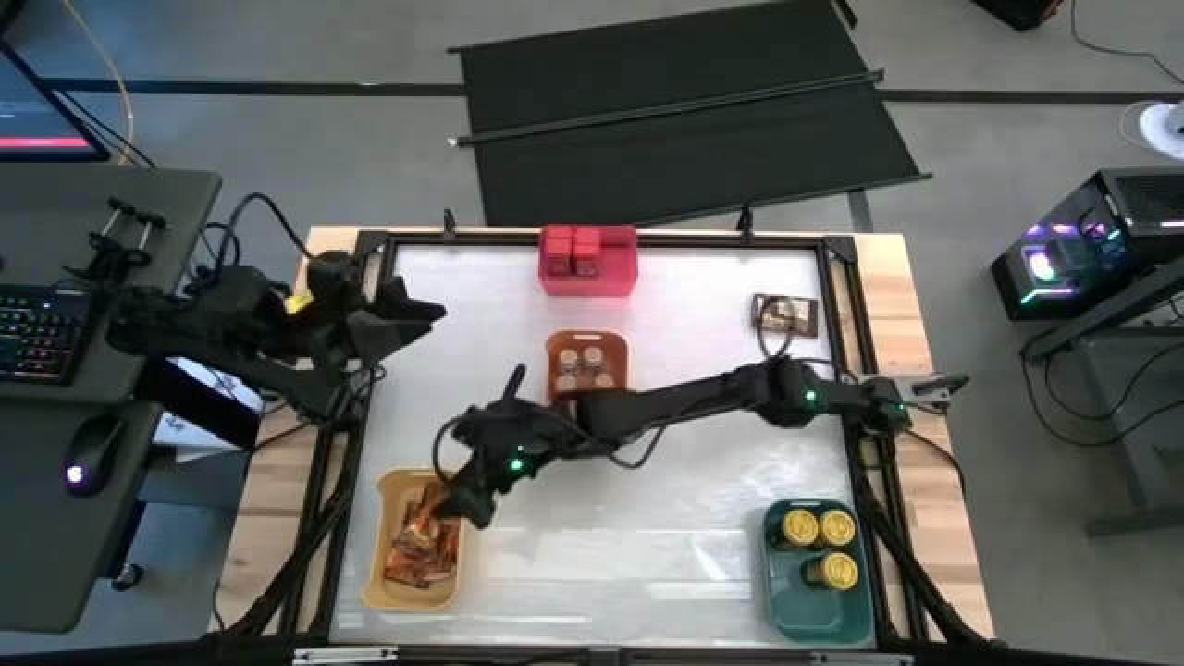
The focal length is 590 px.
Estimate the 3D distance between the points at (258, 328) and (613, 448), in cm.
40.3
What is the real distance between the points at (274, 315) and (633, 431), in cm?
40.6
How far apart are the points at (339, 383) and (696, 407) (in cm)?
39.0
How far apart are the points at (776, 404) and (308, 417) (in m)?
0.690
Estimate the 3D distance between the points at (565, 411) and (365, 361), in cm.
23.0
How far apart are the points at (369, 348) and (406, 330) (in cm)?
4.2
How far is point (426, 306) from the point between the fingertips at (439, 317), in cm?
2.9
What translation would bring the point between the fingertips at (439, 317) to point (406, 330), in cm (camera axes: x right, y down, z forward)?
-2.8, 1.4, -2.3
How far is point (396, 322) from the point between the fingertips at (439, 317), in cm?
4.5
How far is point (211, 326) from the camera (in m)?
0.657
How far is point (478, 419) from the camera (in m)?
0.736
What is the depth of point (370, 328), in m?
0.597
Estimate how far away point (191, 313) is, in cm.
68.6
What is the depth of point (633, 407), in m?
0.699
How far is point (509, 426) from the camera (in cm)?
65.0
